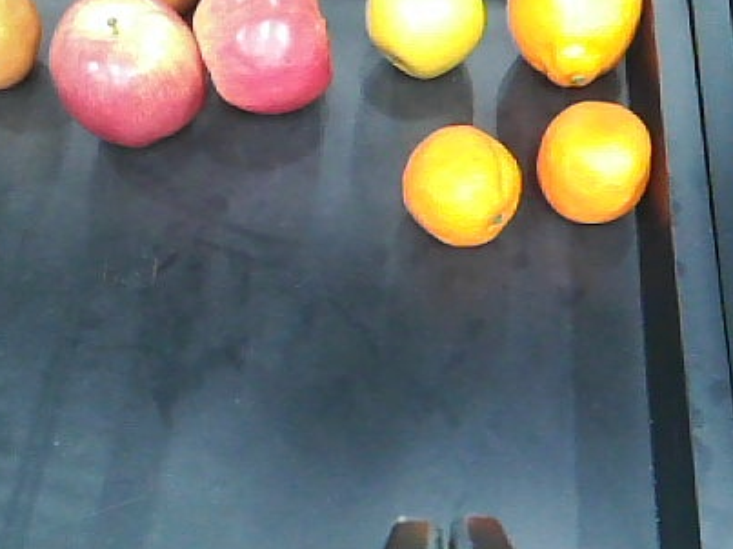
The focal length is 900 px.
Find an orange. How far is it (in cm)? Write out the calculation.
Location: (462, 175)
Edge pixels: (414, 149), (508, 220)
Size in the image = √((508 - 414)² + (220 - 149)²) = 118 px
Real size ≈ 7.3 cm
Depth = focal length × real size / size in the image = 900 × 7.3 / 118 = 55.7 cm
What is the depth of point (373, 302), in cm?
57.6
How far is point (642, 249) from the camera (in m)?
0.591
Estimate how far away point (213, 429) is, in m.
0.532
